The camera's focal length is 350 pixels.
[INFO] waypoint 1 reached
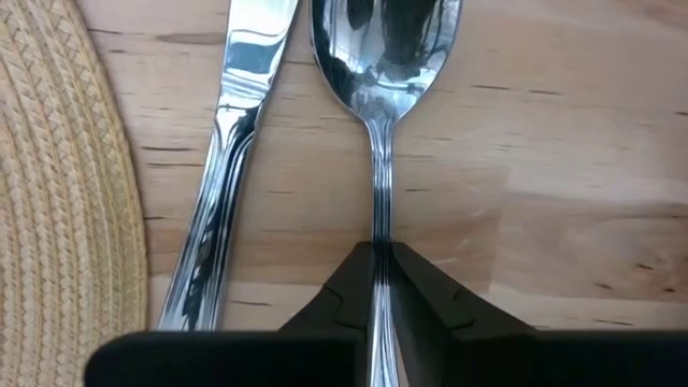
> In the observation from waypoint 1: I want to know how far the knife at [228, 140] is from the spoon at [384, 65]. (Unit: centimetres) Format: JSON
{"result_cm": 4.8}
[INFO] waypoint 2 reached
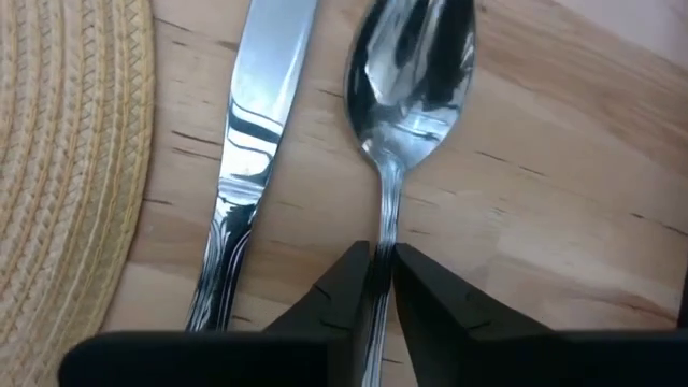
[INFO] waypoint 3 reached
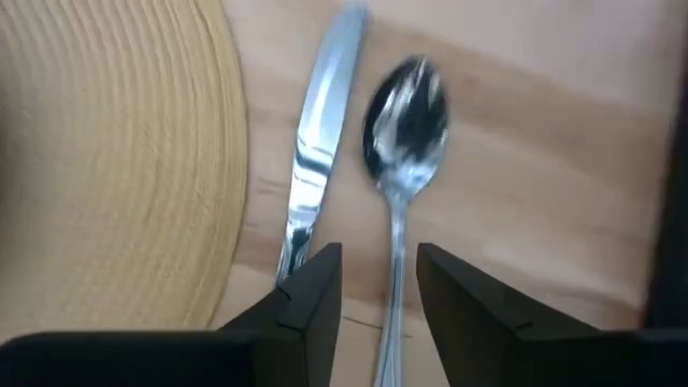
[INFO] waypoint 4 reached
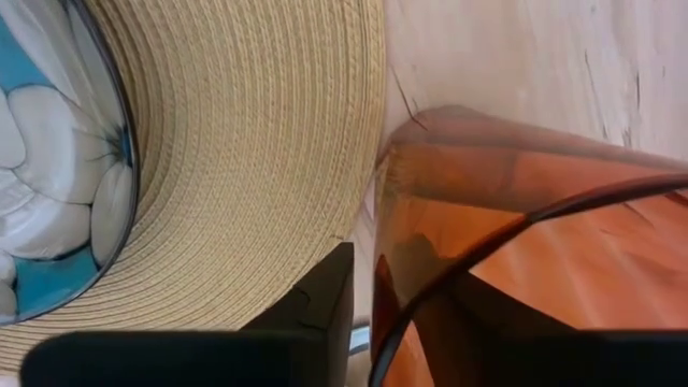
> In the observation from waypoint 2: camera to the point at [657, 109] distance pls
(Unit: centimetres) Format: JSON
{"result_cm": 13.8}
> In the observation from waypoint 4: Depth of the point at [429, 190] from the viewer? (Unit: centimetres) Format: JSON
{"result_cm": 16.3}
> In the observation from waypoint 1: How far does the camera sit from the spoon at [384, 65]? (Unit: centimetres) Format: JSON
{"result_cm": 9.2}
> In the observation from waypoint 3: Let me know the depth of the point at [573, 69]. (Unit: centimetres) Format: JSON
{"result_cm": 17.3}
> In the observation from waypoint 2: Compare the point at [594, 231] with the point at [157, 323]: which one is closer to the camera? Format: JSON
{"result": "point at [157, 323]"}
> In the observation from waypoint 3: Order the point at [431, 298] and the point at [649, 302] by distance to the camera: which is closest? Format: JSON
{"result": "point at [431, 298]"}
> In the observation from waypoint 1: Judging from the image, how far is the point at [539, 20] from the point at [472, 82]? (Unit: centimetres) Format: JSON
{"result_cm": 2.7}
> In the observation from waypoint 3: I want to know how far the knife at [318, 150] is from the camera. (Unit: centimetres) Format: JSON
{"result_cm": 15.1}
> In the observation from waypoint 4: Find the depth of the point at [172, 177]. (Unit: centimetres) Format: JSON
{"result_cm": 16.7}
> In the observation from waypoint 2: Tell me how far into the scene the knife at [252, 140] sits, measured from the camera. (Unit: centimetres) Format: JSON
{"result_cm": 10.0}
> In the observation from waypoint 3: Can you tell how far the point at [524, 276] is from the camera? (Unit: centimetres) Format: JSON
{"result_cm": 16.0}
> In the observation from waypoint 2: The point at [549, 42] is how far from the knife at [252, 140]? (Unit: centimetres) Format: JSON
{"result_cm": 11.3}
